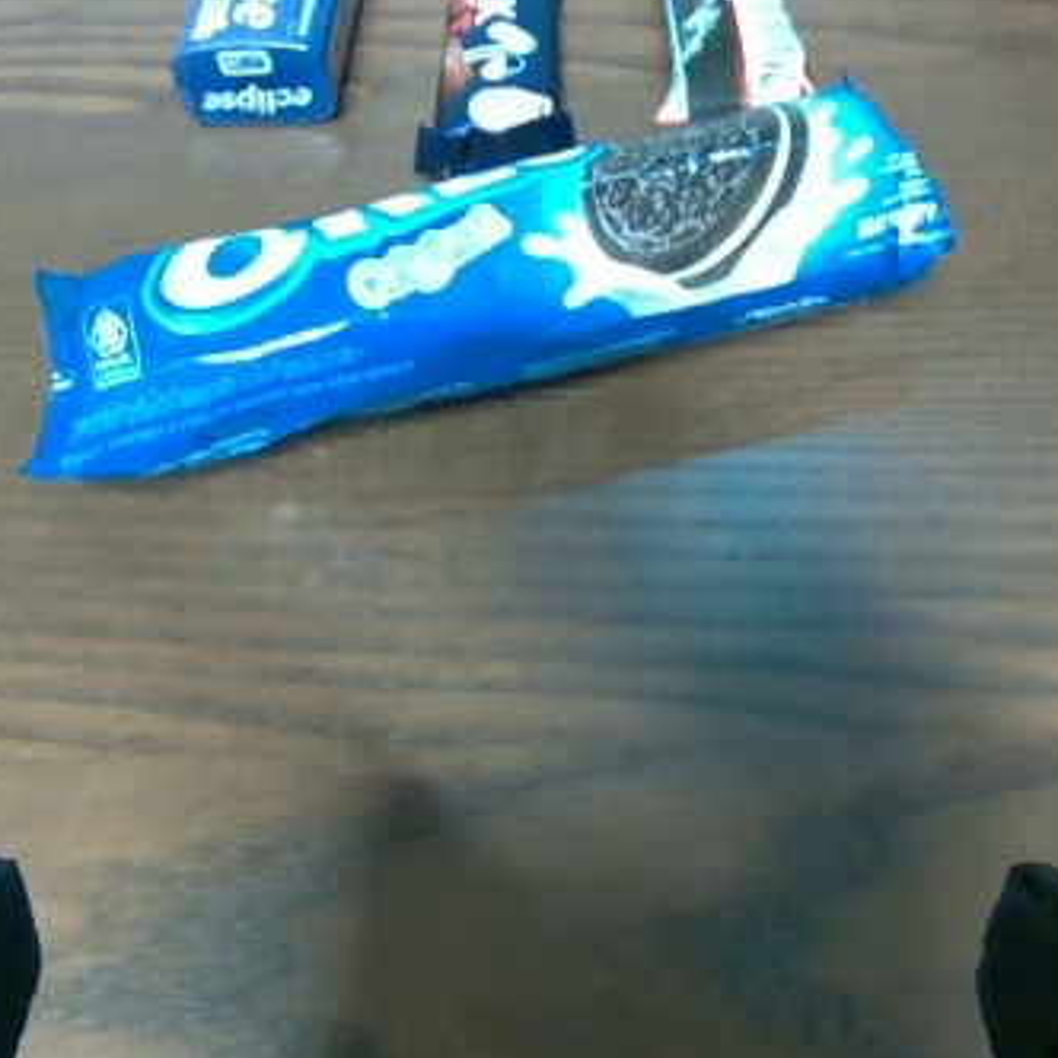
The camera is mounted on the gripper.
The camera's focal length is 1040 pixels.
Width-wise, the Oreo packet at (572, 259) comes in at 1.6 in.
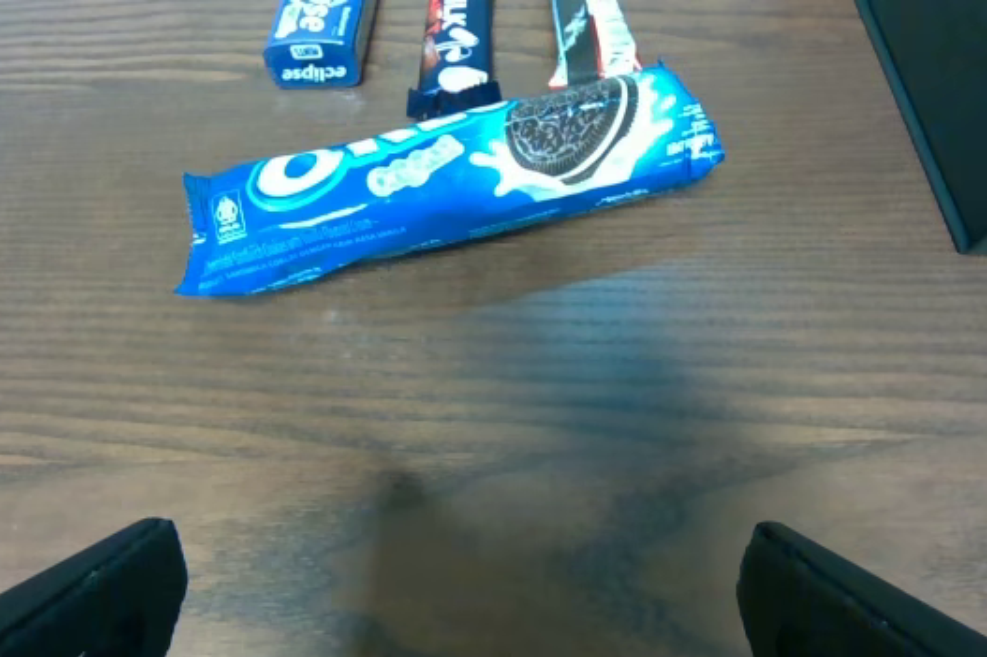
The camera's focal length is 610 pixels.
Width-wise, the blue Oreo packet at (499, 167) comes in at 1.6 in.
